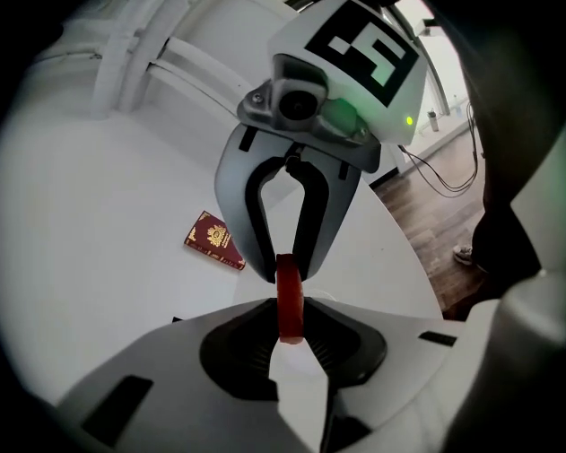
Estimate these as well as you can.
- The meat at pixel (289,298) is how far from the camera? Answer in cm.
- 7.1 cm
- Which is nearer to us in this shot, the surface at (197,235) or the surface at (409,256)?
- the surface at (409,256)
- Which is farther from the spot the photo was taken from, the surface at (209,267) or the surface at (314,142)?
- the surface at (209,267)
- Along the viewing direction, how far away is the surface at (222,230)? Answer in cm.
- 58.1 cm
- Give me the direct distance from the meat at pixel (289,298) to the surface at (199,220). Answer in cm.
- 58.1 cm
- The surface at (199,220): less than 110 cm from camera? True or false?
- true
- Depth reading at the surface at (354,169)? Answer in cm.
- 9.6 cm
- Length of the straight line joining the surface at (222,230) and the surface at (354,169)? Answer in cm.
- 59.2 cm
